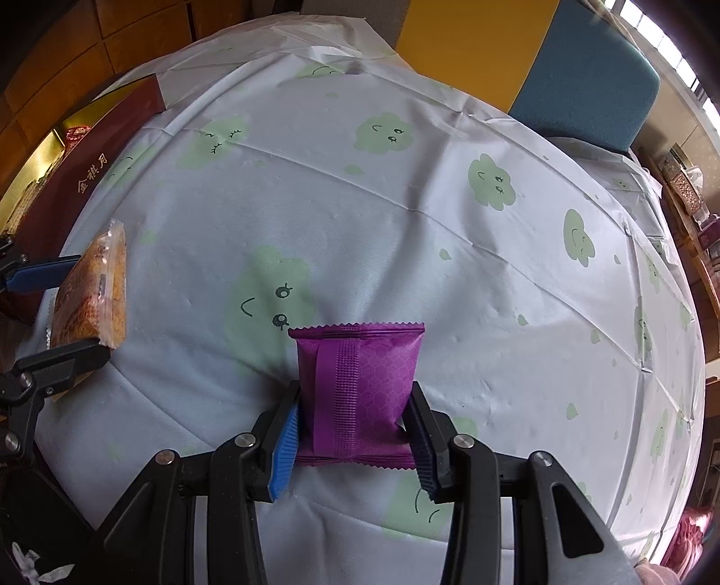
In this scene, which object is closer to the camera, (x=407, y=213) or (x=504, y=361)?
(x=504, y=361)

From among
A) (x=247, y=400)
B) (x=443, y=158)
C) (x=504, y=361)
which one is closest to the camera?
(x=247, y=400)

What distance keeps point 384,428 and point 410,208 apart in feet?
0.418

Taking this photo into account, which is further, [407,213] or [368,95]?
[368,95]

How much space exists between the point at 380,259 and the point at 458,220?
0.209 ft

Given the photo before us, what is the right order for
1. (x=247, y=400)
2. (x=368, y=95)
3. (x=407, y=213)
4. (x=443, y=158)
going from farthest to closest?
(x=368, y=95) → (x=443, y=158) → (x=407, y=213) → (x=247, y=400)

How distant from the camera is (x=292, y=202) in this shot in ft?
0.496

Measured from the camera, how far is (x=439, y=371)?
12.9 cm

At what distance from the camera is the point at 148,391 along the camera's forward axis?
0.107 m

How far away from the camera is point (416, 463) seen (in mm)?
84

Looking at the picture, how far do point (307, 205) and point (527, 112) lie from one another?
79.3cm

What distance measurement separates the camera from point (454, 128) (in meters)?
0.198

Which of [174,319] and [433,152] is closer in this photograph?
[174,319]

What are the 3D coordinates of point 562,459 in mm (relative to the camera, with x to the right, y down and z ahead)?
(130, 90, 117)

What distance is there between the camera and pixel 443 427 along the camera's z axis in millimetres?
85

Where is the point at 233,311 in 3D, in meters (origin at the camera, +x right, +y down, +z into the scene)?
(-0.059, -0.001, 0.127)

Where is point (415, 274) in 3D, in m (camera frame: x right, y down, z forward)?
(0.033, -0.021, 0.145)

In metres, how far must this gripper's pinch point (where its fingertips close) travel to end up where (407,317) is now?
0.044

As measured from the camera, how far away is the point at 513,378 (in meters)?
0.132

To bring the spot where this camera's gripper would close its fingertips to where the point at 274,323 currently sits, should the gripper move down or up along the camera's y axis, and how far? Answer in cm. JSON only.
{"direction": "up", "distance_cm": 3.2}

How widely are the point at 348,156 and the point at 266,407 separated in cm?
16.4

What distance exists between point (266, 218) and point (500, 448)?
180 millimetres

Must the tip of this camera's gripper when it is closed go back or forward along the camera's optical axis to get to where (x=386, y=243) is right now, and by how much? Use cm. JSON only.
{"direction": "forward", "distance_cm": 2.0}

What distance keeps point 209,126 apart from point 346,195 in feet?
0.453

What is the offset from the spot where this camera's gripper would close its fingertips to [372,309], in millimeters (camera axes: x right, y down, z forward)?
(8, -39, 6)

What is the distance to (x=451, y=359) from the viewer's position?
0.432ft

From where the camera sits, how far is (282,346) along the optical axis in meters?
0.124
